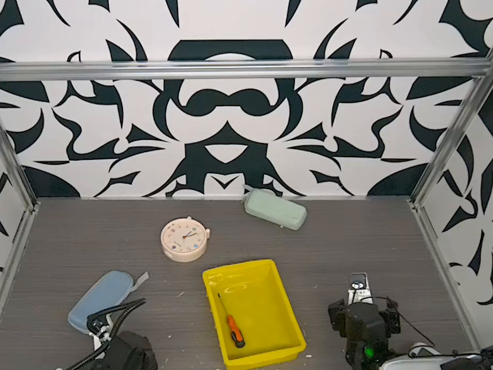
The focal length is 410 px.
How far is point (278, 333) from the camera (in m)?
0.96
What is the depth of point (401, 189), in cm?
127.8
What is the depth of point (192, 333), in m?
0.98
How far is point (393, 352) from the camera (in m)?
0.74
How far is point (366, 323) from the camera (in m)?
0.71
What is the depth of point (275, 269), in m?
0.98
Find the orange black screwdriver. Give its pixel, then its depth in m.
(238, 339), 0.924 m
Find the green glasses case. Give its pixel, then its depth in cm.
(293, 215), 116.4 cm
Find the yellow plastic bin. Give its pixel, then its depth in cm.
(255, 294), 100.4 cm
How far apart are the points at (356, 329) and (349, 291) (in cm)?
10.5
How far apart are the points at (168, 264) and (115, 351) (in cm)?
46.4
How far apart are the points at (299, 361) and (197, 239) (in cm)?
40.9
